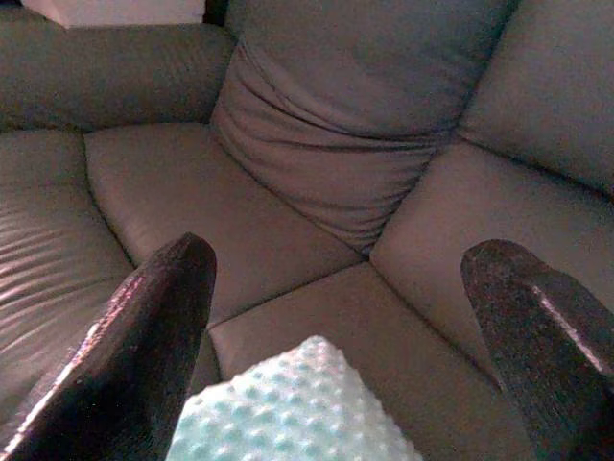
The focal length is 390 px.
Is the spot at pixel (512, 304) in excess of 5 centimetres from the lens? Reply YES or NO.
YES
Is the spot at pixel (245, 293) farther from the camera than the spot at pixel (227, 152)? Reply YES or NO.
NO
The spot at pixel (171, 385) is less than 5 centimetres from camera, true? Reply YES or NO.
NO
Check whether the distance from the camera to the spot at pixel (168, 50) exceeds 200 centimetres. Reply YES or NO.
NO
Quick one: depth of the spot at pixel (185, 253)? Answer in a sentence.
It's about 8.3 centimetres away.
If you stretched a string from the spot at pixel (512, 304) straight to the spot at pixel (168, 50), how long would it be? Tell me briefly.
roughly 98.8 centimetres
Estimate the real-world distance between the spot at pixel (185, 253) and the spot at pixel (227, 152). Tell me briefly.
Somewhere around 79.0 centimetres.
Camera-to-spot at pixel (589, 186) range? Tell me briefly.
Somewhere near 48.2 centimetres.
